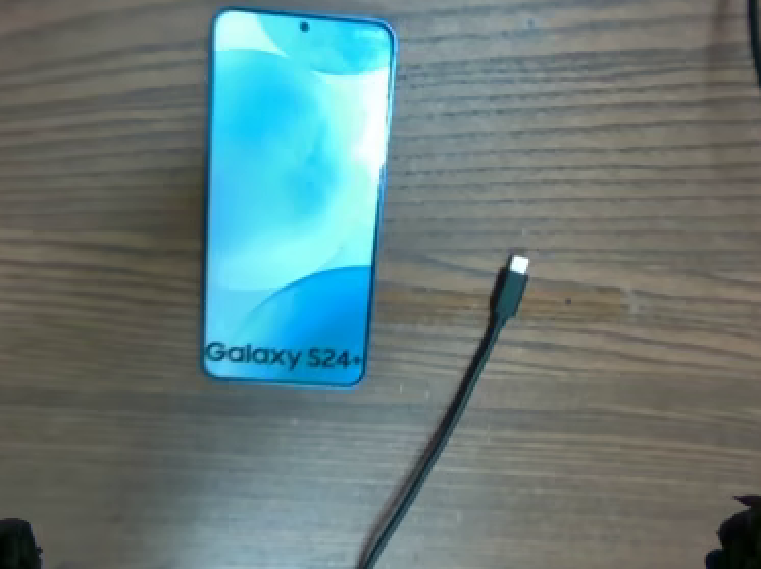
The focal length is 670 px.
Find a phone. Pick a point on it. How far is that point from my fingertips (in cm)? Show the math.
Where the fingertips would meet: at (354, 556), depth ≈ 9.5 cm
Phone: at (302, 66), depth ≈ 26.7 cm
Forward = object depth - fingertip depth = 26.7 - 9.5 = 17.2 cm
Right of the fingertips ≈ -2.2 cm
Down from the fingertips ≈ -13.7 cm
Distance = √(forward² + right² + down²) = √(17.2² + (-2.2)² + (-13.7)²) = 22.1 cm
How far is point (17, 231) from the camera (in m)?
0.284
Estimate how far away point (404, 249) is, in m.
0.299
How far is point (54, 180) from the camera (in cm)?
28.0
